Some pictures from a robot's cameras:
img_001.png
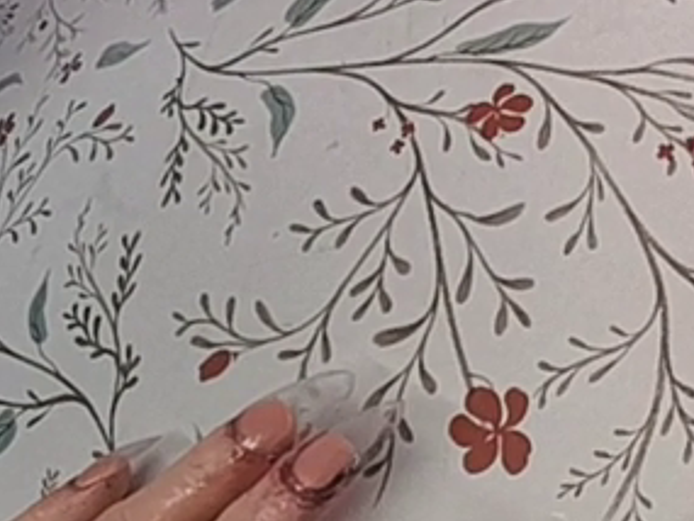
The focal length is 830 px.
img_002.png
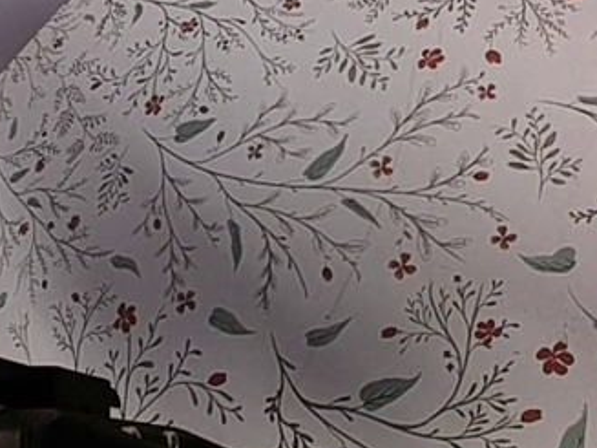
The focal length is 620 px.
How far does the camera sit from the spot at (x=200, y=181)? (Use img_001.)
24.0 cm
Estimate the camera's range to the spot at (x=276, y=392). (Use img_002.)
32.0 cm
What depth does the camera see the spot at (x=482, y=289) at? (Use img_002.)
29.8 cm
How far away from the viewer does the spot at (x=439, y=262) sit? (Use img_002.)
31.4 cm
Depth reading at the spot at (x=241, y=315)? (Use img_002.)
34.8 cm
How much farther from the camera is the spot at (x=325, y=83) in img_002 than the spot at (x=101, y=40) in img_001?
6.8 cm
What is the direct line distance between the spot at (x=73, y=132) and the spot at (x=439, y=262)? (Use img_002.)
32.0 cm
